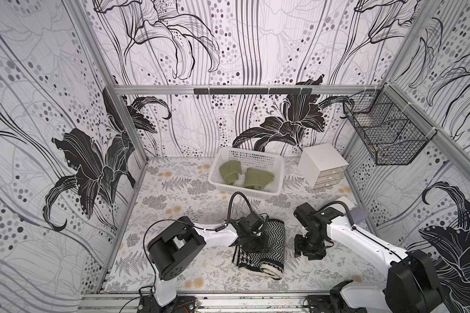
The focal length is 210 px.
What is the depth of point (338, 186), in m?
1.101
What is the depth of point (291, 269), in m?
0.837
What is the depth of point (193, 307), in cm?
74.7
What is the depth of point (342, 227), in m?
0.558
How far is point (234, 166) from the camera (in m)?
1.078
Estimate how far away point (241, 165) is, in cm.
114.1
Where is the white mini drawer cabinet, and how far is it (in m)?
(322, 165), 0.999 m
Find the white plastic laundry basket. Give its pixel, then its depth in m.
(262, 172), 1.053 m
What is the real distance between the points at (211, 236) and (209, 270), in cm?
36.7
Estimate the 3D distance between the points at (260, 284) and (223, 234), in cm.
35.0
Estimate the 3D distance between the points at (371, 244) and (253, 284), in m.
0.475
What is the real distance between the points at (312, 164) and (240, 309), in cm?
68.8
